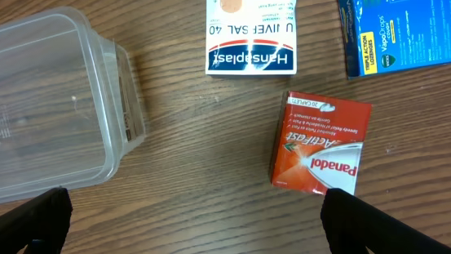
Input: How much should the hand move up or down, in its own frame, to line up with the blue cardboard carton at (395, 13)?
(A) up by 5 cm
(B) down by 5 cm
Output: (A)
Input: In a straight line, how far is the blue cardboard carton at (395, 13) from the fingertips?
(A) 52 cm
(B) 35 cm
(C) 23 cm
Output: (C)
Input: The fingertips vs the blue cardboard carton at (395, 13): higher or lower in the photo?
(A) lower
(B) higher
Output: (A)
